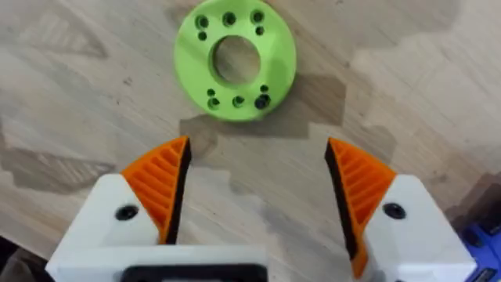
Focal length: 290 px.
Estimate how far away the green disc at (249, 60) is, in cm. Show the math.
Actual size ≈ 8.7 cm
Opposite edges: (174, 60), (296, 60)
Size in pixels = 296 - 174 = 122 px
Depth = focal length × actual size / size in pixels = 290 × 8.7 / 122 = 20.7 cm
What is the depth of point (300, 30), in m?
0.211
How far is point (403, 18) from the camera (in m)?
0.203
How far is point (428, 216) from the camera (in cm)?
11.1
